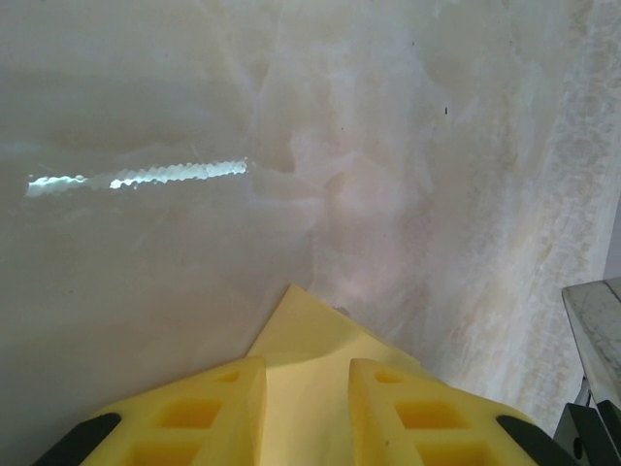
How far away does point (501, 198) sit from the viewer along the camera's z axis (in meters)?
0.190

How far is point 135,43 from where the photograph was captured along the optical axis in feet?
0.206

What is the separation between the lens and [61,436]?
67 millimetres

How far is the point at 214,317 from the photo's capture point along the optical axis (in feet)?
0.277

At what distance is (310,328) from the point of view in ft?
0.339

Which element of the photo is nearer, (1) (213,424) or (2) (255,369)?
(1) (213,424)

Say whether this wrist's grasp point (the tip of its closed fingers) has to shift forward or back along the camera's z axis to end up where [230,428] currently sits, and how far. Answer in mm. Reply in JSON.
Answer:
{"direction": "back", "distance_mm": 33}

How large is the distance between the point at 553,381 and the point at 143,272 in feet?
1.465

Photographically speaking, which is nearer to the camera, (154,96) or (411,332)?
(154,96)

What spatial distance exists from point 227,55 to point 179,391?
66mm

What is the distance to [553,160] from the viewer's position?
0.242 metres

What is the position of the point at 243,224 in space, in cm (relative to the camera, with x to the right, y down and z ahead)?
(-1.4, -0.3, 8.5)

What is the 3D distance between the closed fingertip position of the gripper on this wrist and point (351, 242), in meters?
0.040

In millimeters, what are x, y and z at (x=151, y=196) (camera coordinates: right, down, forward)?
(-28, -7, 70)

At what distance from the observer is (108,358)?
0.070 metres

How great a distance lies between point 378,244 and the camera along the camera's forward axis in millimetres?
123

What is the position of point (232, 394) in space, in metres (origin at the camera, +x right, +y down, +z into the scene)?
(-0.013, 0.030, 0.071)

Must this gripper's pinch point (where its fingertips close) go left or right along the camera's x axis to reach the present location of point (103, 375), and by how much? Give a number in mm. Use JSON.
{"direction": "left", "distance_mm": 38}

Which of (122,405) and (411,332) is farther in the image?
(411,332)

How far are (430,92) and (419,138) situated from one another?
0.015m

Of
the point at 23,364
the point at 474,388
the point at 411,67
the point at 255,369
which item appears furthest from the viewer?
the point at 474,388

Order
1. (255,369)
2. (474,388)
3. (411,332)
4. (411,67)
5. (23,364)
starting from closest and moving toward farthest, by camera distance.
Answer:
(23,364)
(255,369)
(411,67)
(411,332)
(474,388)

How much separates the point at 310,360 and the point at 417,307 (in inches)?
2.44

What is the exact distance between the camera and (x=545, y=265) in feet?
0.910

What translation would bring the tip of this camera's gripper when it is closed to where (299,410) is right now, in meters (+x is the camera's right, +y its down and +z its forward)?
(-0.002, 0.015, 0.014)

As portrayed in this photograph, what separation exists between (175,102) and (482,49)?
13.1 centimetres
